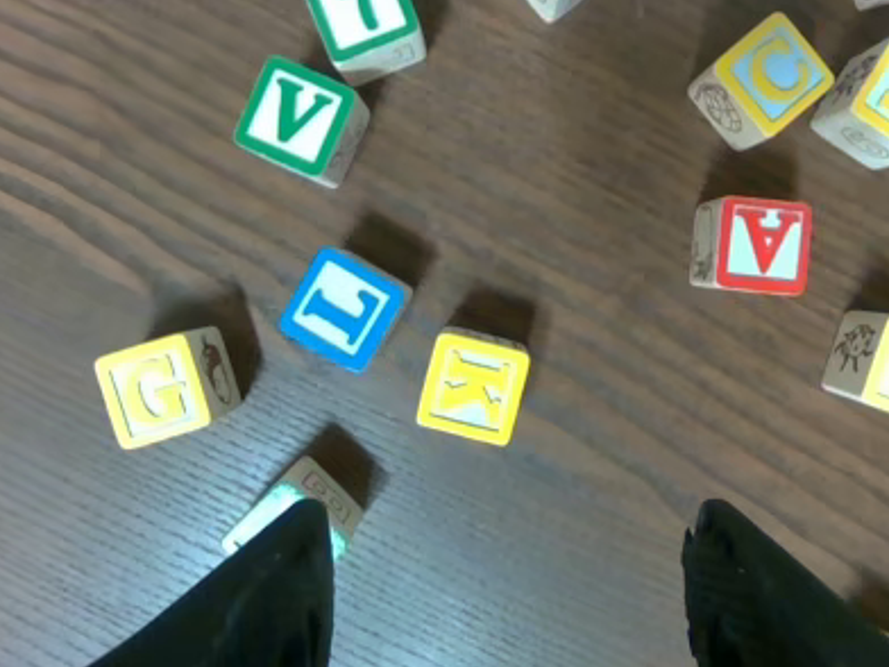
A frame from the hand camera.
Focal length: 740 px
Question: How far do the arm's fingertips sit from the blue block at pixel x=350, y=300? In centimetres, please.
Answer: 14.4cm

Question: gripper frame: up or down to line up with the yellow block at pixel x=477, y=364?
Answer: down

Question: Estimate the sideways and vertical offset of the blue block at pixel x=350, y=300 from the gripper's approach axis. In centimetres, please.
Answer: 4.7cm left, then 3.4cm down

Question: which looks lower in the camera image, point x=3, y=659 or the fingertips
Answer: point x=3, y=659

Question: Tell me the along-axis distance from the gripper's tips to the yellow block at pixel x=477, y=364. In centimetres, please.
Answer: 12.5cm

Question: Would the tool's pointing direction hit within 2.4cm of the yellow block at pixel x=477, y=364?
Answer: no

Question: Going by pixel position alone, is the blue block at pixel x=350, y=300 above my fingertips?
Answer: yes

